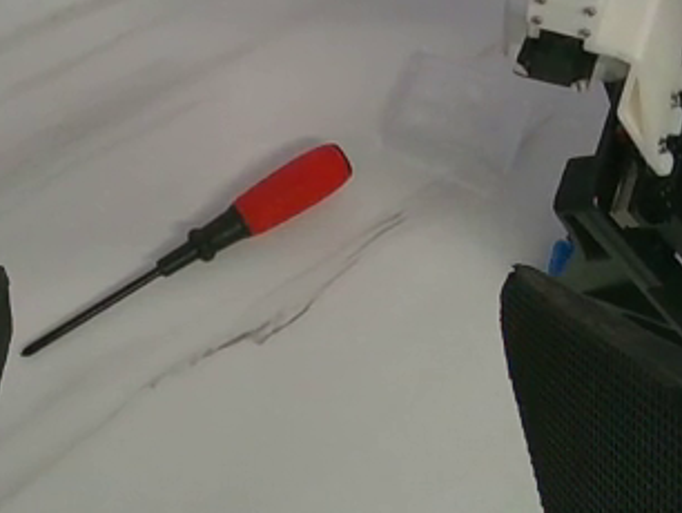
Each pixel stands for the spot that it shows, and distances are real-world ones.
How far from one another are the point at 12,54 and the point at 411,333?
234mm

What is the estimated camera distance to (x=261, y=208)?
38.7 centimetres

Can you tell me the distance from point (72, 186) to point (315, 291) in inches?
4.79

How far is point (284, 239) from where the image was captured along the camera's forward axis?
40.4cm

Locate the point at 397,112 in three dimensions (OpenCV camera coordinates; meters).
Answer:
(0.028, -0.072, 0.438)

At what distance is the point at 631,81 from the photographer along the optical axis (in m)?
0.272

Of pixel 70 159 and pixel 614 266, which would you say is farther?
pixel 70 159

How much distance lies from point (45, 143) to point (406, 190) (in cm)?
17.4

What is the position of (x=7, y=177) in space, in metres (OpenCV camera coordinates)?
(-0.154, -0.036, 0.389)

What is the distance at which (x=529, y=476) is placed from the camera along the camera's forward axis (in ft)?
1.274

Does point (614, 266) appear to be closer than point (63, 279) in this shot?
Yes

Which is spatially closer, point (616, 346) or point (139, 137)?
point (616, 346)

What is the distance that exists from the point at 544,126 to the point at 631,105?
174mm

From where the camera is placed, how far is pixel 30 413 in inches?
14.07

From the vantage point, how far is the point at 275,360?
385 millimetres

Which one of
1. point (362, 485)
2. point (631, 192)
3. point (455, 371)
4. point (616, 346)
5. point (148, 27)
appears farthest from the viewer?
point (148, 27)

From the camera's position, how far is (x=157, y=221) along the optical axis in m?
0.395

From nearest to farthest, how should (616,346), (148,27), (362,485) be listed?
(616,346), (362,485), (148,27)

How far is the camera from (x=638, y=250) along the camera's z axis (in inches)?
12.09

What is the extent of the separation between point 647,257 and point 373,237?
137mm

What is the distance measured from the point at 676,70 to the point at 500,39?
18.3 cm

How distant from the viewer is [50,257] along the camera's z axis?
38.0 cm

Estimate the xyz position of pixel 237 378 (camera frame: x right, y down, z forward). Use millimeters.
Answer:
(-45, 52, 379)
